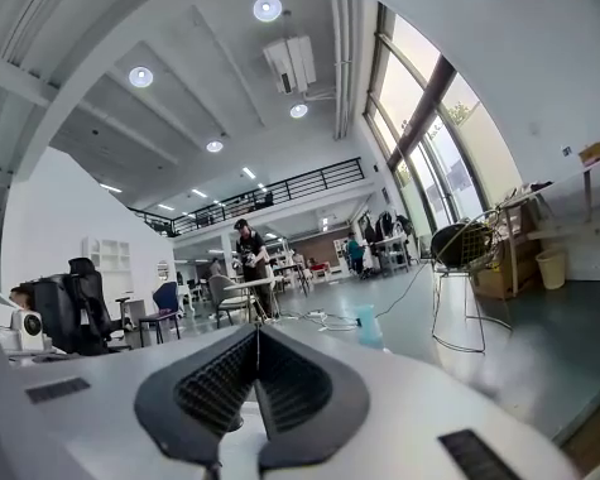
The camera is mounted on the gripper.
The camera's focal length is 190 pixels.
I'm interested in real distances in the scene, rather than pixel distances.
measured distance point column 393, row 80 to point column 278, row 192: 4.56 meters
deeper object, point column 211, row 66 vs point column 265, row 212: Point column 265, row 212
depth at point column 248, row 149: 6.55 meters
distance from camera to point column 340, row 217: 6.40 meters
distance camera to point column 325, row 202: 5.88 meters
